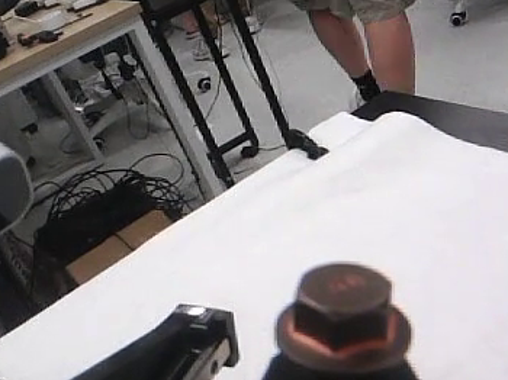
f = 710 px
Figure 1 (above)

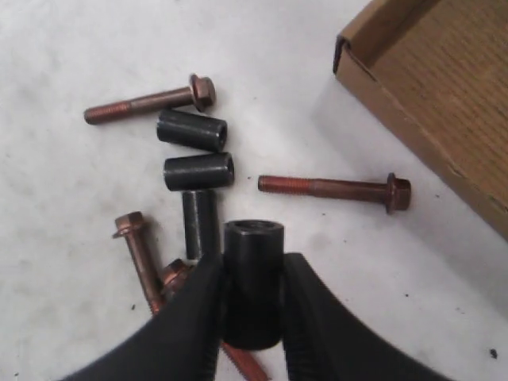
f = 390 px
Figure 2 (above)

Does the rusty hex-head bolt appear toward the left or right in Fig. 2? left
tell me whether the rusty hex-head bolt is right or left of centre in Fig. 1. right
